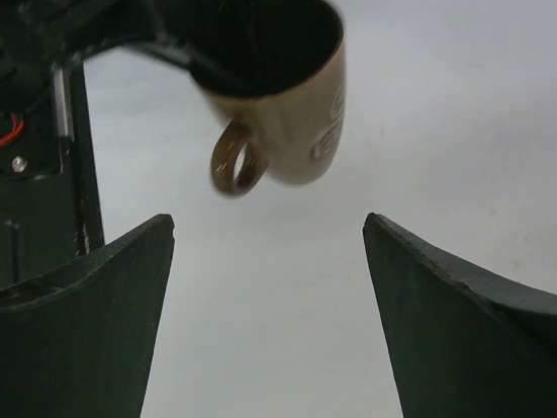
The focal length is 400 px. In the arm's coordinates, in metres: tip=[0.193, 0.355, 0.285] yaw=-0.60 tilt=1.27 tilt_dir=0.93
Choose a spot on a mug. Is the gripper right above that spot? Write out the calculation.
Mug: pixel (285, 124)
Spot straight below the gripper: (242, 293)
Error right in the image ≈ 0.007 m
Error up in the image ≈ 0.040 m
Image right, in the arm's axes = (cos(yaw), sin(yaw)) = (cos(-0.60), sin(-0.60)) = (0.825, -0.565)
Image up, in the arm's axes = (-sin(yaw), cos(yaw)) = (0.565, 0.825)
Move = error right × image right + error up × image up = 0.007 × (0.825, -0.565) + 0.040 × (0.565, 0.825) = (0.028, 0.029) m
New position = tip + move = (0.193, 0.355) + (0.028, 0.029) = (0.221, 0.384) m
Length of the move = √(0.028² + 0.029²) = 0.040 m
Lined up (within 0.02 m)? 0.040 ≥ 0.02, so no
